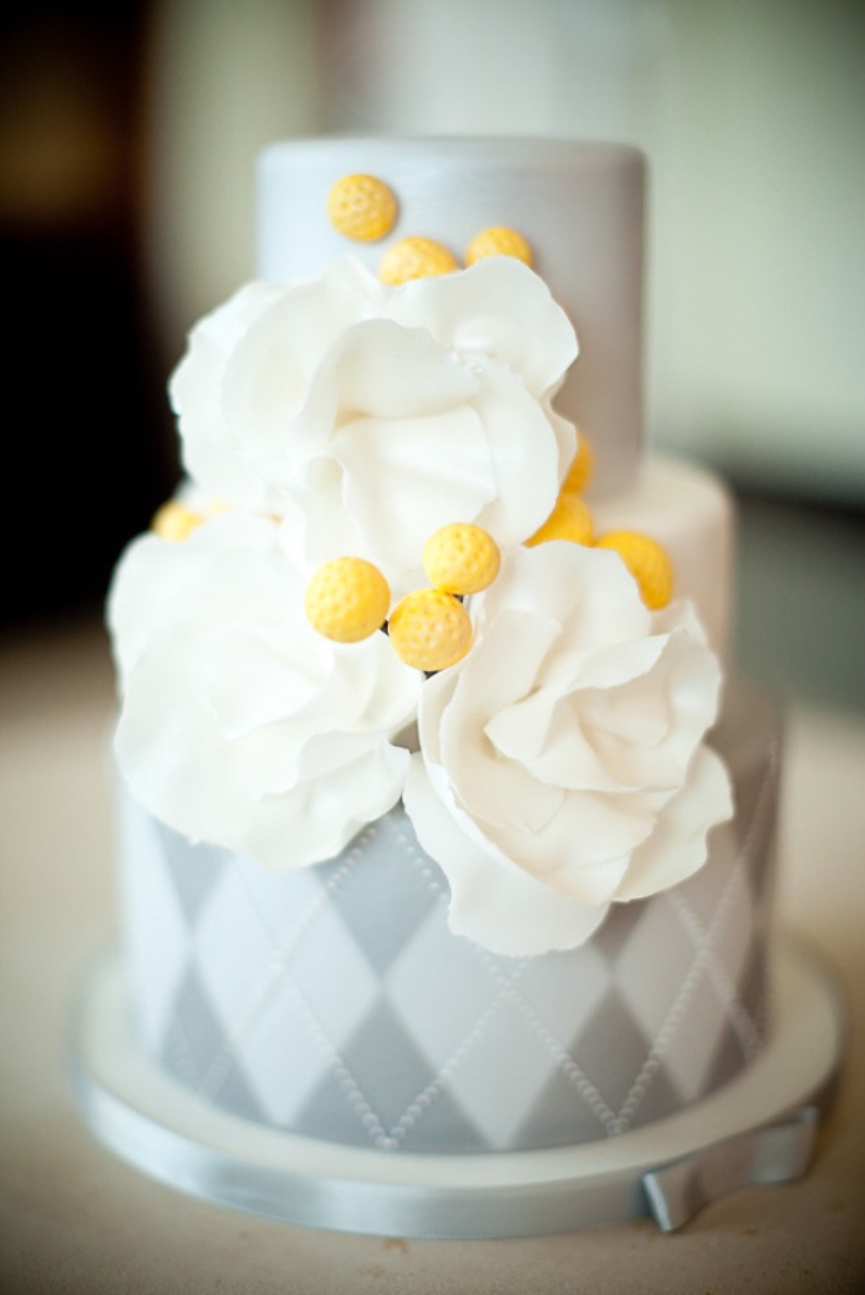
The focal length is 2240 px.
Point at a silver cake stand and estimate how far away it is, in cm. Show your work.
Position in the image: (492, 1181)
Edge pixels: (105, 1141), (815, 1130)
Size in pixels = sqrt((815 - 105)^2 + (1141 - 1130)^2) = 710 px
Physical size ≈ 27.5 cm
Depth = focal length * physical size / size in pixels = 2240 * 27.5 / 710 = 86.8 cm
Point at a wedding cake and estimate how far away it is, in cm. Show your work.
Position in the image: (441, 686)
Edge pixels: (420, 146), (463, 1161)
Size in pixels = sqrt((463 - 420)^2 + (1161 - 146)^2) = 1016 px
Physical size ≈ 38.0 cm
Depth = focal length * physical size / size in pixels = 2240 * 38.0 / 1016 = 83.8 cm
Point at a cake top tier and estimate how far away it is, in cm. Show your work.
Position in the image: (475, 200)
Edge pixels: (278, 143), (639, 316)
Size in pixels = sqrt((639 - 278)^2 + (316 - 143)^2) = 400 px
Physical size ≈ 15.7 cm
Depth = focal length * physical size / size in pixels = 2240 * 15.7 / 400 = 87.9 cm
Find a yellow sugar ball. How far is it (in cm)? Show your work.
Position in the image: (348, 599)
Edge pixels: (313, 627), (381, 574)
Size in pixels = sqrt((381 - 313)^2 + (627 - 574)^2) = 86 px
Physical size ≈ 3.0 cm
Depth = focal length * physical size / size in pixels = 2240 * 3.0 / 86 = 78.1 cm
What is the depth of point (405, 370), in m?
0.794
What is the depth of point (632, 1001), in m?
0.862
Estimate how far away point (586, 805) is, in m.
0.802
